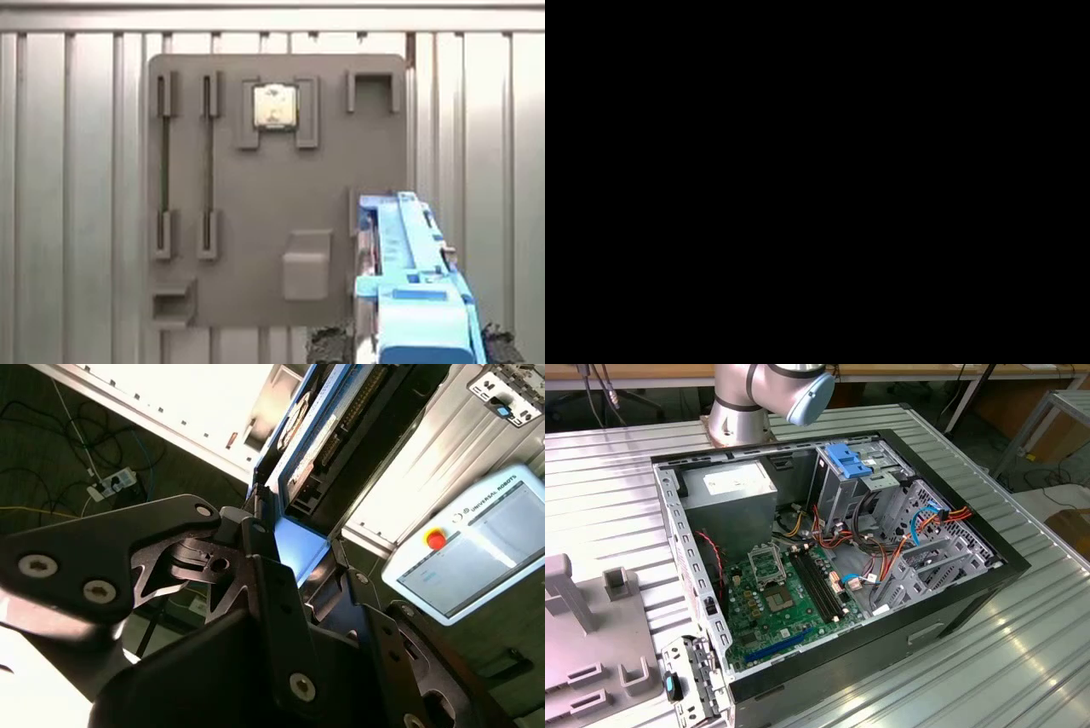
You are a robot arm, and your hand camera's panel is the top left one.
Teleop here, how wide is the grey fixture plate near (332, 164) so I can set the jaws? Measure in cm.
19.7
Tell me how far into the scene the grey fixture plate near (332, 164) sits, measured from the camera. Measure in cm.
56.7
